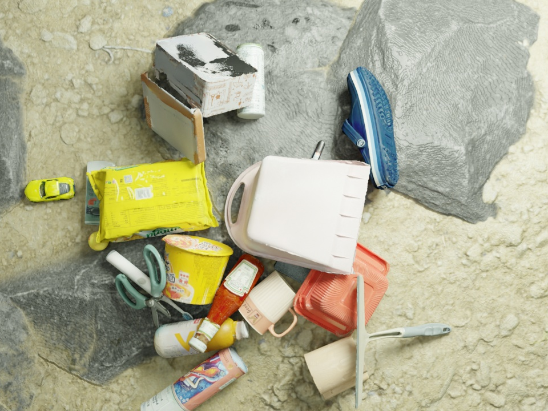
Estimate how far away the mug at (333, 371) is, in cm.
105.2
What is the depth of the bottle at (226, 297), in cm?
101.0
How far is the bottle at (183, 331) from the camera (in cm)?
104.8
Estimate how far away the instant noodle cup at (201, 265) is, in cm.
104.1
